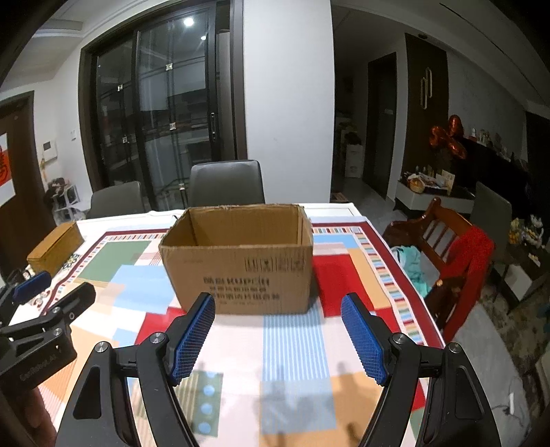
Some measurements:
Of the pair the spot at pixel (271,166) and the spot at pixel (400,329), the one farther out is the spot at pixel (271,166).
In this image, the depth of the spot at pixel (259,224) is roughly 0.4 m.
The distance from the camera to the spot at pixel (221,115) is 1.3 m.
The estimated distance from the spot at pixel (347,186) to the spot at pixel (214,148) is 2.3 m.
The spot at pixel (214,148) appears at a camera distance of 1.4 m.
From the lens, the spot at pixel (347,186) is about 3.1 m away.
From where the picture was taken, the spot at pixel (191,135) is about 1.4 m away.
